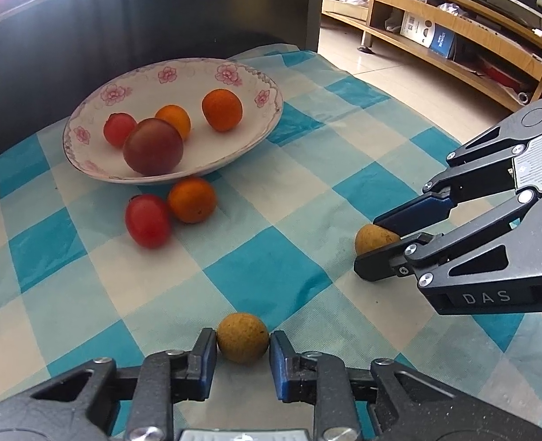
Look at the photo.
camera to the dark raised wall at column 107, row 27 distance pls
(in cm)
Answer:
I'd estimate 24.9 cm.
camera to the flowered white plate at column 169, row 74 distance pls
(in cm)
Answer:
I'd estimate 30.4 cm.
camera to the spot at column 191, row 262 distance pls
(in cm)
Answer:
I'd estimate 19.7 cm.
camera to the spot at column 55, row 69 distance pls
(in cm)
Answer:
I'd estimate 23.9 cm.
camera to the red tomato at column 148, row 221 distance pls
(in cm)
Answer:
I'd estimate 19.2 cm.
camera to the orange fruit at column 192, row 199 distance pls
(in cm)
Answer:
I'd estimate 20.0 cm.
